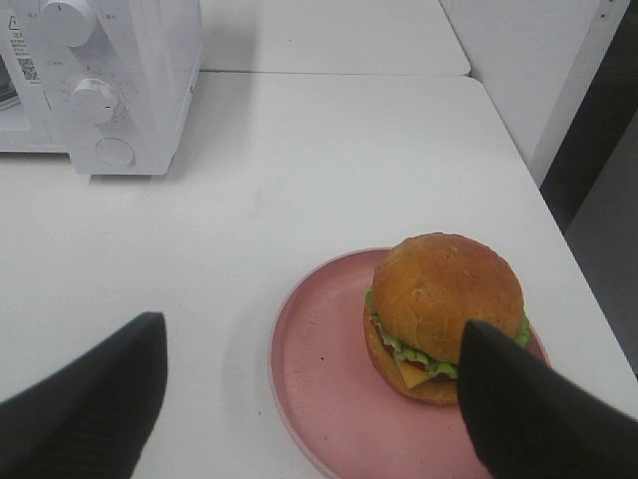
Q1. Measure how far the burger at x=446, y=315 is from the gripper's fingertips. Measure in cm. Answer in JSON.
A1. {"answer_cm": 21.1}

